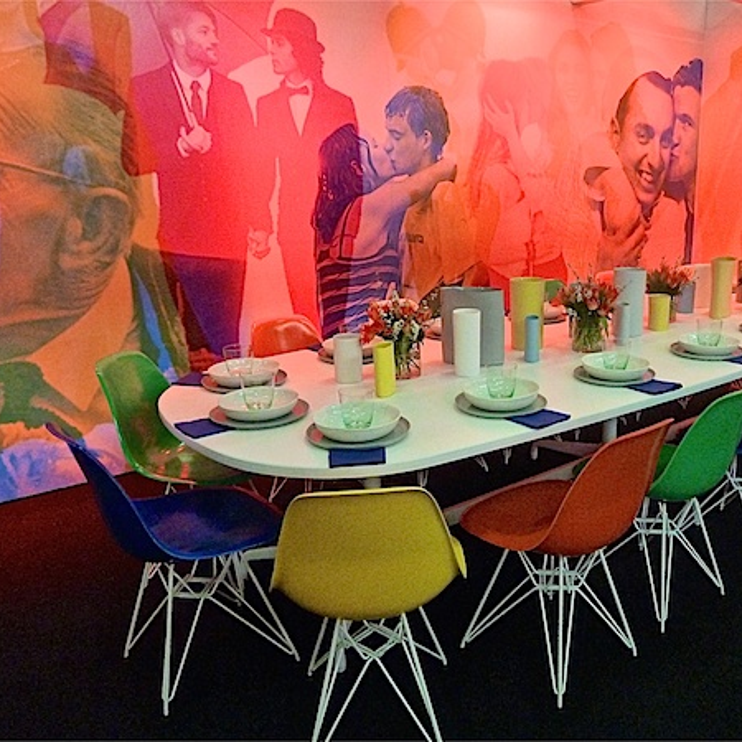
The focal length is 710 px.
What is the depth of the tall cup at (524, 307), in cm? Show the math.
Edges: (522, 276), (522, 351)
Actual size ≈ 31.7 cm
Size in pixels = 351 − 276 = 75 px
Distance = focal length × actual size / size in pixels = 710 × 31.7 / 75 = 300.1 cm
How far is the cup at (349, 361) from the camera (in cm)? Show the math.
Edges: (347, 333), (349, 384)
Actual size ≈ 18.6 cm
Size in pixels = √((349 − 347)² + (384 − 333)²) = 51 px
Distance = focal length × actual size / size in pixels = 710 × 18.6 / 51 = 258.9 cm
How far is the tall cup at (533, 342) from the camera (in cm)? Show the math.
Edges: (533, 314), (532, 363)
Actual size ≈ 19.3 cm
Size in pixels = √((533 − 532)² + (363 − 314)²) = 49 px
Distance = focal length × actual size / size in pixels = 710 × 19.3 / 49 = 279.7 cm
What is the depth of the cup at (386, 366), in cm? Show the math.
Edges: (382, 341), (385, 398)
Actual size ≈ 18.6 cm
Size in pixels = √((385 − 382)² + (398 − 341)²) = 57 px
Distance = focal length × actual size / size in pixels = 710 × 18.6 / 57 = 231.7 cm
